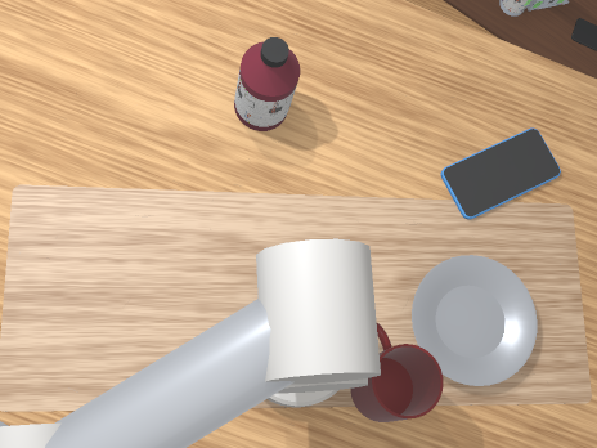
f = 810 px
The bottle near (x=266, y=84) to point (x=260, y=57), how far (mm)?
30
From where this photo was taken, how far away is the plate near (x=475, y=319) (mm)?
989
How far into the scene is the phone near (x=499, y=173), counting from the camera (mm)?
1043
